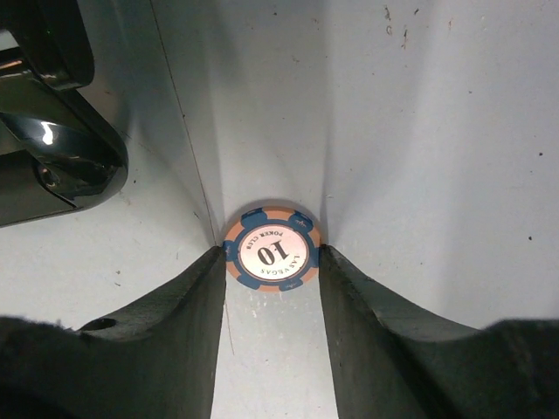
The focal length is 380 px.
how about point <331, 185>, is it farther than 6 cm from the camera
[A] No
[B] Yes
B
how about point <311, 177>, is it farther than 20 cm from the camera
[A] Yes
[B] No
B
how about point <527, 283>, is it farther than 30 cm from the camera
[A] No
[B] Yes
A
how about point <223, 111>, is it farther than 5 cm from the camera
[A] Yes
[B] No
A
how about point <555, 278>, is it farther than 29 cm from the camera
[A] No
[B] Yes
A
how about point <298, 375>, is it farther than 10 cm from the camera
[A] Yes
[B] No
A
